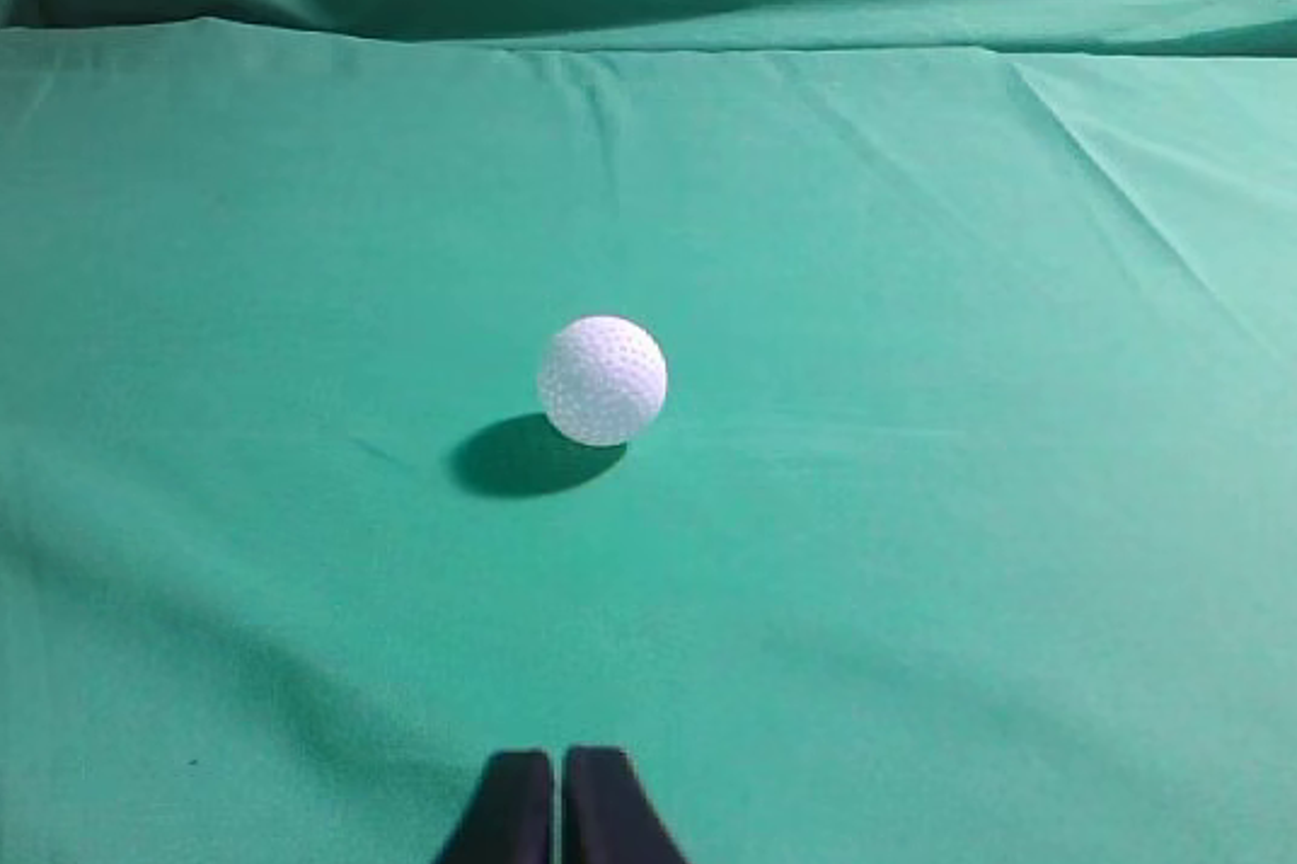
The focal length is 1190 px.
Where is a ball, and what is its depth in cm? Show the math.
Location: (603, 371)
Opposite edges: (557, 335), (646, 424)
Size in the image = √((646 - 557)² + (424 - 335)²) = 126 px
Actual size ≈ 3.4 cm
Distance = focal length × actual size / size in the image = 1190 × 3.4 / 126 = 32.1 cm
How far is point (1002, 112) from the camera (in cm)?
50.3
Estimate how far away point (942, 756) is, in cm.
27.4
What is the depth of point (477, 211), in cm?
43.7
